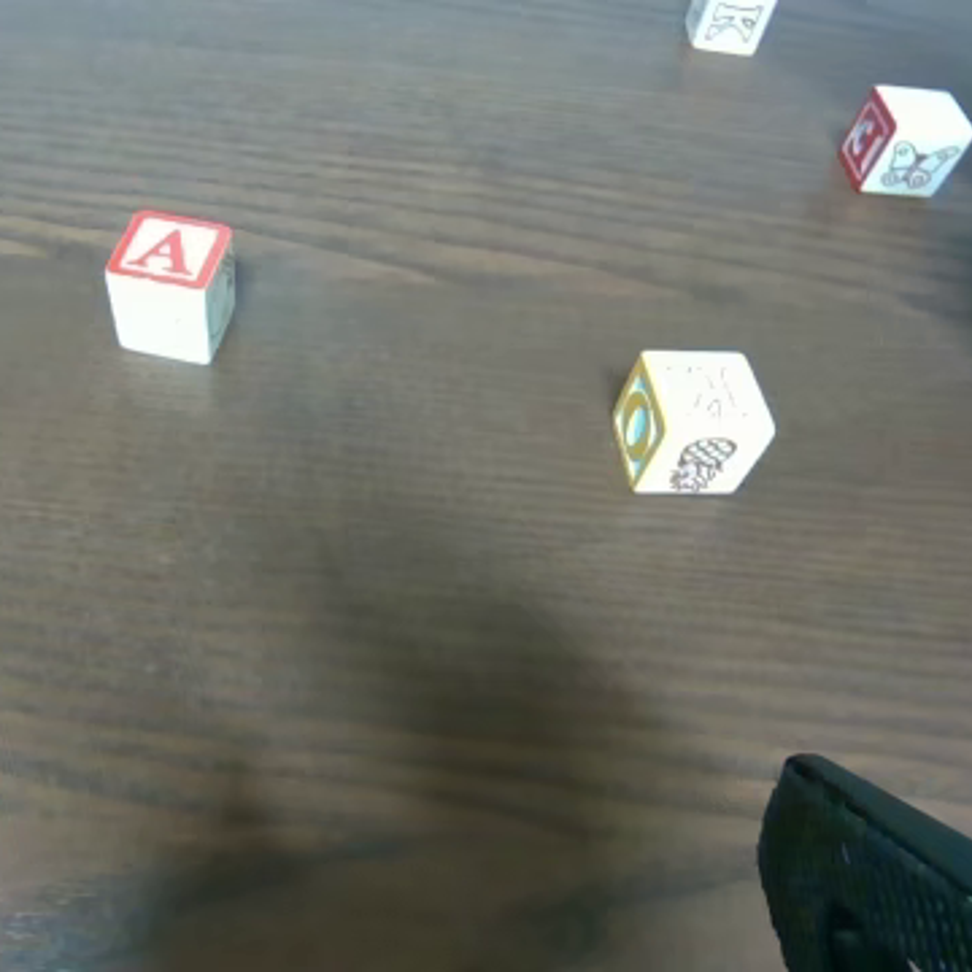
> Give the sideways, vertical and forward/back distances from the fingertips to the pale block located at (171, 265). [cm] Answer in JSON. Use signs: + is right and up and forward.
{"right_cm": -5.3, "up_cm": 1.9, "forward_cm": 18.3}
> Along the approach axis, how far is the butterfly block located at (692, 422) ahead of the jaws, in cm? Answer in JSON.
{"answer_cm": 14.4}
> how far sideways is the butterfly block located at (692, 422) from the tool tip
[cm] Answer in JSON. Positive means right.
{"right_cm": 8.9}
